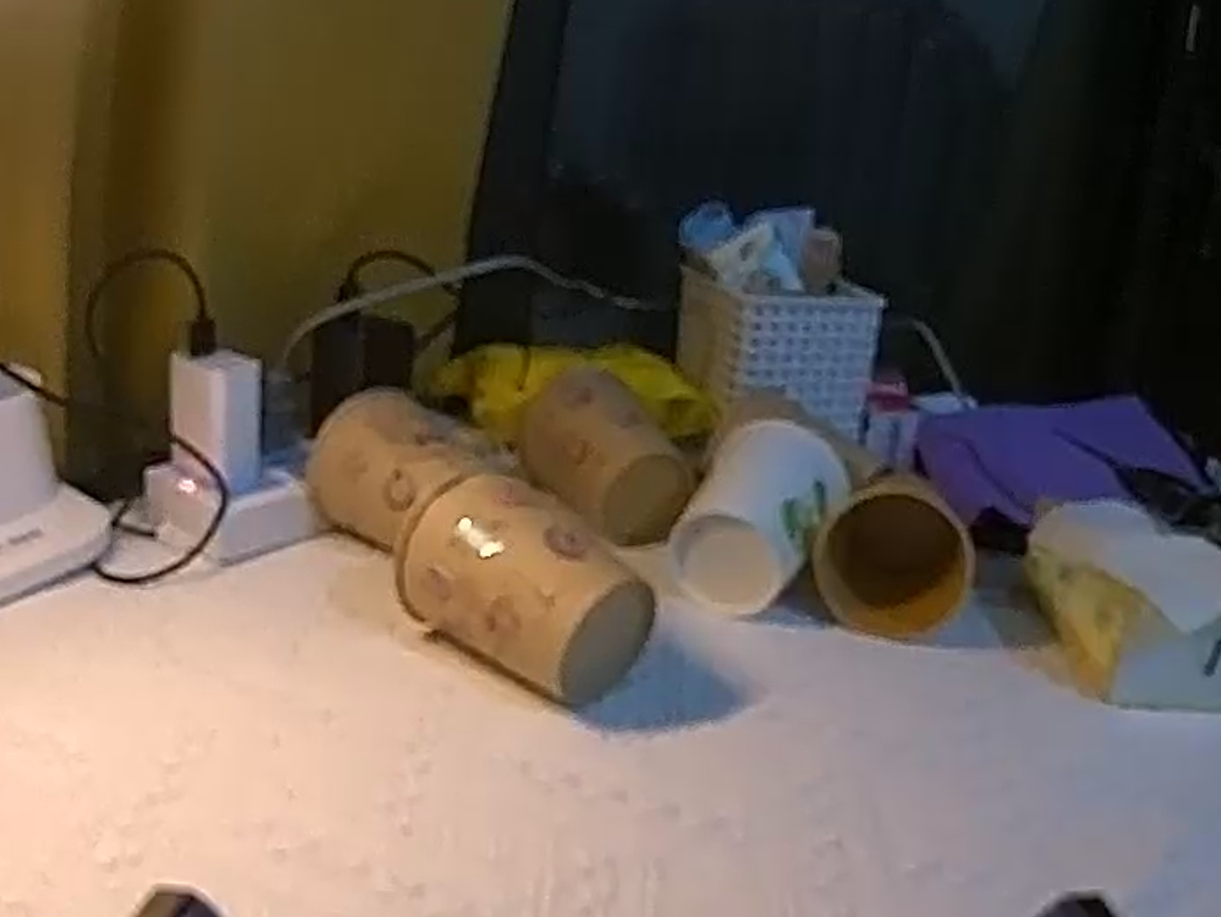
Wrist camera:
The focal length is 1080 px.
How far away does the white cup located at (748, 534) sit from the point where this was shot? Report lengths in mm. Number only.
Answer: 459
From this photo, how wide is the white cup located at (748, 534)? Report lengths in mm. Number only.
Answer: 55
